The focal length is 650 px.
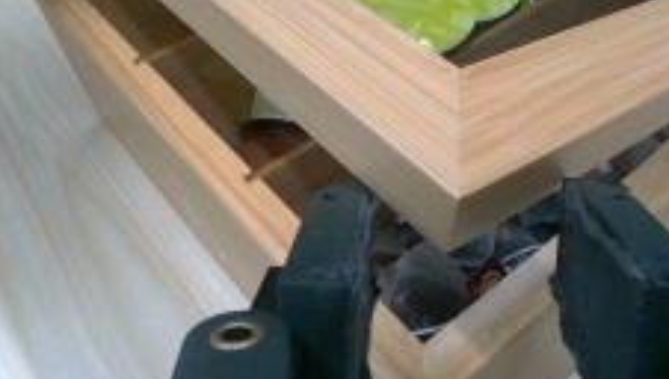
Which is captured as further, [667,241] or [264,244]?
[264,244]

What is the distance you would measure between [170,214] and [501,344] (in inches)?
6.79

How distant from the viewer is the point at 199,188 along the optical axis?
0.626 feet

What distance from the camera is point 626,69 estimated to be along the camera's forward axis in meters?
0.106

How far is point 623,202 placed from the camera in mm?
85

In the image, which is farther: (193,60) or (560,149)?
(193,60)

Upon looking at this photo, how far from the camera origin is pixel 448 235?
0.087 meters

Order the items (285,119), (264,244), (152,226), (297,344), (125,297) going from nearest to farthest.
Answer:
(297,344), (264,244), (285,119), (125,297), (152,226)

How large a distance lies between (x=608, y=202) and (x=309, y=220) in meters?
0.041

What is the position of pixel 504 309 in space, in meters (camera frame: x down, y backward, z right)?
(0.027, -0.142, 0.038)

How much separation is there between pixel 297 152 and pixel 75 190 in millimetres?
146

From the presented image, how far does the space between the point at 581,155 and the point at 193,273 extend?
7.29 inches

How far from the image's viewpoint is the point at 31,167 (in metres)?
0.302

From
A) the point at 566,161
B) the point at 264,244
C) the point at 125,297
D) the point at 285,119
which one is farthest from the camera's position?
the point at 125,297

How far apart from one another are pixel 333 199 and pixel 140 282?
178 mm

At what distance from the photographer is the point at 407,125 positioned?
91 mm

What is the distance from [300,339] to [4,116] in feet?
0.991

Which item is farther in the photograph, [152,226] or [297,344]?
[152,226]

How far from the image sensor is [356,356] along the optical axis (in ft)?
0.244

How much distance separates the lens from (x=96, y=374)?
0.230 meters

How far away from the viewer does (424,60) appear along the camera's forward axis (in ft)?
0.338

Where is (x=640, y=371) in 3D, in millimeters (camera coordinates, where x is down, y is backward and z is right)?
(21, -69, 34)

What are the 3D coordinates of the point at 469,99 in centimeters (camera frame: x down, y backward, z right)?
(-1.4, -9.5, 2.0)
